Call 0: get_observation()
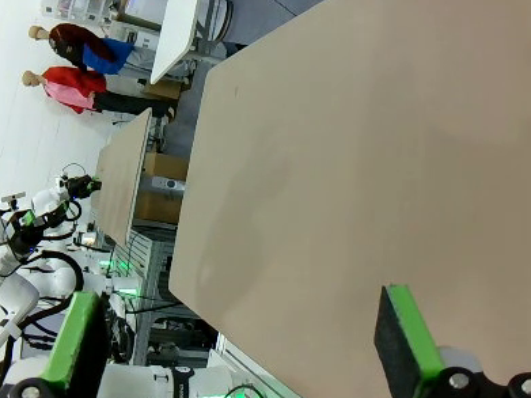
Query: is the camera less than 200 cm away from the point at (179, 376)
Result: Yes
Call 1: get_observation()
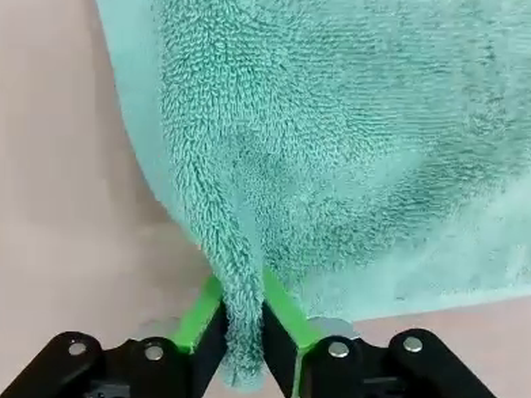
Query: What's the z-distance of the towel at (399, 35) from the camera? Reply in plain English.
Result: From the viewpoint of this photo, the towel at (399, 35) is 13.3 cm away.
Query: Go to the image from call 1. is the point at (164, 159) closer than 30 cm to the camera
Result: Yes
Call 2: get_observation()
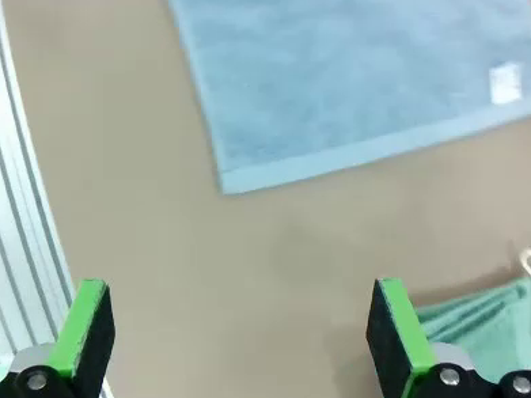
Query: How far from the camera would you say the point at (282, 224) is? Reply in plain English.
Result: Looking through the camera, the point at (282, 224) is about 40.1 cm away.
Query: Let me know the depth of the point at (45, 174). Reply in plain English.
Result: Relative to the camera, the point at (45, 174) sits at a depth of 36.4 cm.
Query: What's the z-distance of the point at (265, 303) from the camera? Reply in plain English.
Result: From the viewpoint of this photo, the point at (265, 303) is 40.8 cm away.
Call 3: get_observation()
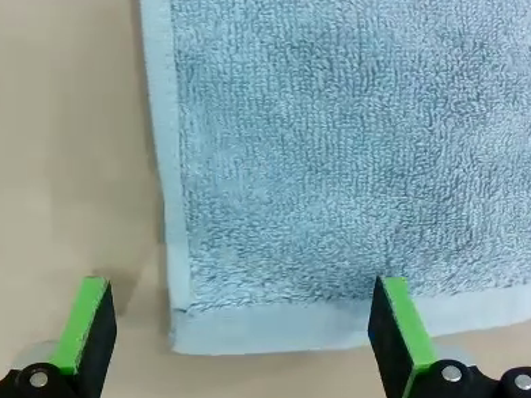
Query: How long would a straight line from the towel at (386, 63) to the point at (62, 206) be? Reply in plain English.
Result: The 3D distance between the towel at (386, 63) and the point at (62, 206) comes to 10.2 cm.
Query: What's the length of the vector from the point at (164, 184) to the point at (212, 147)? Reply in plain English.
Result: The distance separating the point at (164, 184) and the point at (212, 147) is roughly 1.8 cm.
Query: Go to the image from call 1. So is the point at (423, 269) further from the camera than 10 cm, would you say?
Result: Yes
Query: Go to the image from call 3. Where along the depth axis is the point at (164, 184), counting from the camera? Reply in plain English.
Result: The point at (164, 184) appears at a camera distance of 13.7 cm.
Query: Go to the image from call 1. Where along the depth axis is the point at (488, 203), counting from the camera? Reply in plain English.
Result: From where the picture was taken, the point at (488, 203) is about 15.9 cm away.
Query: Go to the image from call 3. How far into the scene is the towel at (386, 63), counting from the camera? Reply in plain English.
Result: Relative to the camera, the towel at (386, 63) sits at a depth of 13.0 cm.
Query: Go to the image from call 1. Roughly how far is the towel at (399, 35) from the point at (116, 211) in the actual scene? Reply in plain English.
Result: The segment joining the towel at (399, 35) and the point at (116, 211) has a length of 10.3 cm.
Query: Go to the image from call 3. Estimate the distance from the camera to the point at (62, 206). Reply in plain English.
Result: The point at (62, 206) lies at roughly 13.7 cm from the camera.
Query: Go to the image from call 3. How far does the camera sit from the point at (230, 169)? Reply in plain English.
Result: The scene depth at the point at (230, 169) is 13.7 cm.
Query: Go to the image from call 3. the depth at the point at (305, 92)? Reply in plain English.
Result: The distance between the lens and the point at (305, 92) is 13.1 cm.
